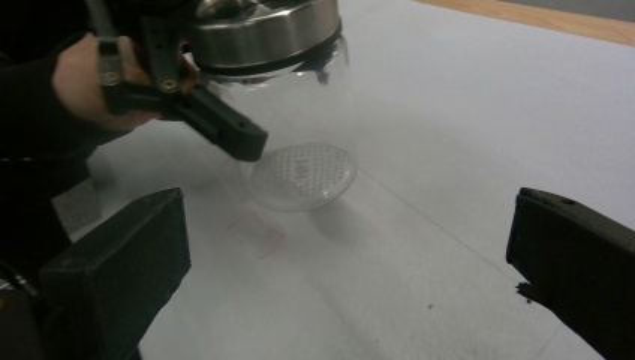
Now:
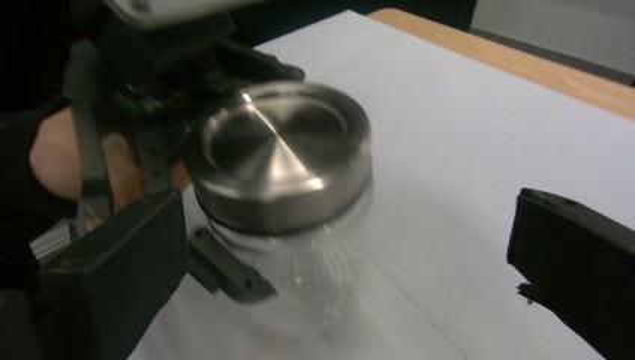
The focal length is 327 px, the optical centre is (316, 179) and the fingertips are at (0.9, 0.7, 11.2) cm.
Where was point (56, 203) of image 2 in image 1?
[82, 127]
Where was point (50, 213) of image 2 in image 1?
[82, 143]
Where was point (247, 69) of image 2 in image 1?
out of view
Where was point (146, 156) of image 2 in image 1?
[149, 35]
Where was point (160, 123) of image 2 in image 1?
[162, 13]
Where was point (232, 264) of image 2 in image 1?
[228, 112]
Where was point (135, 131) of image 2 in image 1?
[140, 18]
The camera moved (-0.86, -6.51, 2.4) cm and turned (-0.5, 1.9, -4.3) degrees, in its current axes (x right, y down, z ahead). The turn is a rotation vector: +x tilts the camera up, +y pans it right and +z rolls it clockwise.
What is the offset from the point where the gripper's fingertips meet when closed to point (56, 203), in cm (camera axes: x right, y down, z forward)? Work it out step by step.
In image 1: (82, 127)
Lens distortion: small
With the camera's turn undone = (82, 127) rotated by (0.5, -1.9, 4.3) degrees = (70, 104)
Shift in y = 104 − 203 = -99 px
Pixels from centre = 104 − 179 = -75 px
Depth = (focal length × move down − pixels from centre × move ahead) ÷ shift = (327 × (-6.51) − (-75) × 2.4) ÷ (-99) = (-2128.77 − (-180)) ÷ (-99) = -1948.77 ÷ (-99) = 19.7 cm
Right of the camera ≈ -15.9 cm
Down from the camera ≈ 1.4 cm
Offset = (right, down, depth) − fingertips = (-15.9, 1.4, 19.7) − (0.9, 0.7, 11.2) = (-16.8, 0.7, 8.5) cm
Between the fingers? no
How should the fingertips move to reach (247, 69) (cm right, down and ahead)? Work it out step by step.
In image 1: out of view, so can't triangulate
Estimated depth ≈ 17.0 cm
Right of the camera = (x − centre x) × depth ÷ focal length = (247 − 316) × 17.0 ÷ 327 = -3.6 cm
Down from the camera = (y − centre y) × depth ÷ focal length = (69 − 179) × 17.0 ÷ 327 = -5.7 cm
Offset = (right, down, depth) − fingertips = (-3.6, -5.7, 17.0) − (0.9, 0.7, 11.2) = (-4.5, -6.4, 5.8) cm
Between the fingers? no
